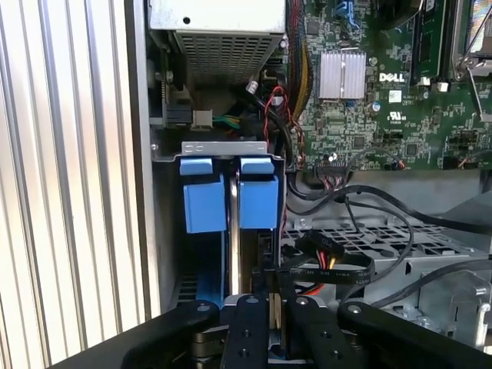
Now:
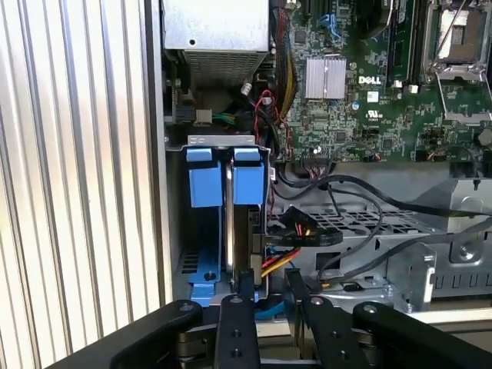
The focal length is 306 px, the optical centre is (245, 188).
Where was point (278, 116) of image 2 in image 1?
[291, 118]
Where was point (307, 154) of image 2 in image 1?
[320, 162]
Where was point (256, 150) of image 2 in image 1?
[268, 160]
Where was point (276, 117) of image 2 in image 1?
[288, 119]
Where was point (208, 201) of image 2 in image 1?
[208, 224]
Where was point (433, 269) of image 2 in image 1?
[488, 305]
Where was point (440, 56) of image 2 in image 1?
[472, 50]
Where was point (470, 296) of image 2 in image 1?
out of view
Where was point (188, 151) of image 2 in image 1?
[182, 161]
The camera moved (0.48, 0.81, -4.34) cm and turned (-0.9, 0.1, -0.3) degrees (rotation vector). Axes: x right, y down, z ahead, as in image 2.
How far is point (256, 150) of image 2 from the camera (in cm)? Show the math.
Match in image 1: (268, 160)
Lens distortion: small
Without the rotation = (268, 160) rotated by (0.9, -0.1, 0.3) degrees = (268, 155)
Parallax in x = 268 - 256 = 12 px
Pixels from centre = 268 - 245 = 23 px
Depth = (focal length * move right - pixels from centre * move ahead) / parallax = (306 * 0.48 - 23 * (-4.34)) / 12 = (146.88 - (-99.82)) / 12 = 246.7 / 12 = 20.6 cm
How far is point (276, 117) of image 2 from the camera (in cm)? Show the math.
Match in image 1: (288, 119)
Lens distortion: small
Without the rotation = (288, 119) rotated by (0.9, -0.1, 0.3) degrees = (288, 114)
Parallax in x = 288 - 276 = 12 px
Pixels from centre = 288 - 245 = 43 px
Depth = (focal length * move right - pixels from centre * move ahead) / parallax = (306 * 0.48 - 43 * (-4.34)) / 12 = (146.88 - (-186.62)) / 12 = 333.5 / 12 = 27.8 cm
